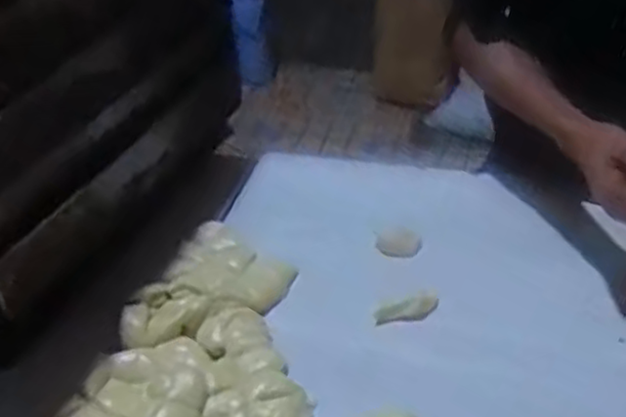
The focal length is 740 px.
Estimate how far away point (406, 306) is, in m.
0.718
